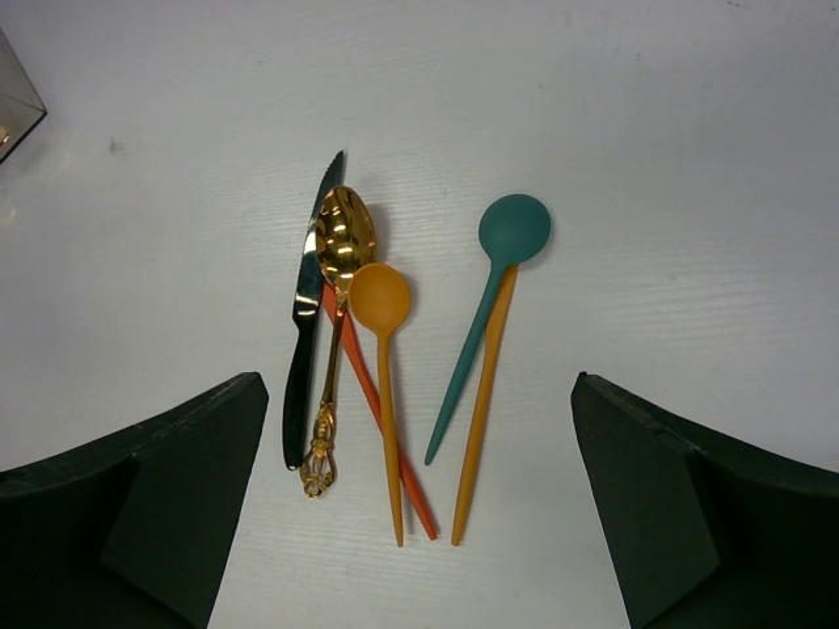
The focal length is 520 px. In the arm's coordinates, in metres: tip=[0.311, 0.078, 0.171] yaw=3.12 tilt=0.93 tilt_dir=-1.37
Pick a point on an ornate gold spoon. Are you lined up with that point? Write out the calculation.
Ornate gold spoon: pixel (344, 243)
Spot straight below the gripper: (500, 358)
Gap right in the image: about -0.092 m
Gap up in the image: about 0.071 m
Image right, in the arm's axes = (cos(yaw), sin(yaw)) = (cos(3.12), sin(3.12)) = (-1.000, 0.022)
Image up, in the arm's axes = (-sin(yaw), cos(yaw)) = (-0.022, -1.000)
Move = gap right * image right + gap up * image up = -0.092 * (-1.000, 0.022) + 0.071 * (-0.022, -1.000) = (0.090, -0.073) m
Goal = tip + move = (0.311, 0.078) + (0.090, -0.073) = (0.401, 0.005) m
Length of the move = sqrt(0.090^2 + (-0.073)^2) = 0.116 m
Lined up (within 0.02 m)? 0.116 >= 0.02, so no
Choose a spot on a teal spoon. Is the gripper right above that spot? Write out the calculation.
Teal spoon: pixel (513, 226)
Spot straight below the gripper: (500, 358)
Gap right in the image: about 0.009 m
Gap up in the image: about 0.078 m
Image right, in the arm's axes = (cos(yaw), sin(yaw)) = (cos(3.12), sin(3.12)) = (-1.000, 0.022)
Image up, in the arm's axes = (-sin(yaw), cos(yaw)) = (-0.022, -1.000)
Move = gap right * image right + gap up * image up = 0.009 * (-1.000, 0.022) + 0.078 * (-0.022, -1.000) = (-0.011, -0.078) m
Goal = tip + move = (0.311, 0.078) + (-0.011, -0.078) = (0.300, 0.000) m
Length of the move = sqrt((-0.011)^2 + (-0.078)^2) = 0.079 m
Lined up (within 0.02 m)? 0.079 >= 0.02, so no
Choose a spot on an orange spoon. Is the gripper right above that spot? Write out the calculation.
Orange spoon: pixel (379, 299)
Spot straight below the gripper: (500, 358)
Gap right in the image: about -0.074 m
Gap up in the image: about 0.037 m
Image right, in the arm's axes = (cos(yaw), sin(yaw)) = (cos(3.12), sin(3.12)) = (-1.000, 0.022)
Image up, in the arm's axes = (-sin(yaw), cos(yaw)) = (-0.022, -1.000)
Move = gap right * image right + gap up * image up = -0.074 * (-1.000, 0.022) + 0.037 * (-0.022, -1.000) = (0.073, -0.039) m
Goal = tip + move = (0.311, 0.078) + (0.073, -0.039) = (0.384, 0.039) m
Length of the move = sqrt(0.073^2 + (-0.039)^2) = 0.083 m
Lined up (within 0.02 m)? 0.083 >= 0.02, so no
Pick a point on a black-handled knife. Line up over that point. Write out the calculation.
Black-handled knife: pixel (304, 354)
Spot straight below the gripper: (500, 358)
Gap right in the image: about -0.130 m
Gap up in the image: about 0.002 m
Image right, in the arm's axes = (cos(yaw), sin(yaw)) = (cos(3.12), sin(3.12)) = (-1.000, 0.022)
Image up, in the arm's axes = (-sin(yaw), cos(yaw)) = (-0.022, -1.000)
Move = gap right * image right + gap up * image up = -0.130 * (-1.000, 0.022) + 0.002 * (-0.022, -1.000) = (0.130, -0.005) m
Goal = tip + move = (0.311, 0.078) + (0.130, -0.005) = (0.441, 0.073) m
Length of the move = sqrt(0.130^2 + (-0.005)^2) = 0.130 m
Lined up before the move (within 0.02 m)? 0.130 >= 0.02, so no
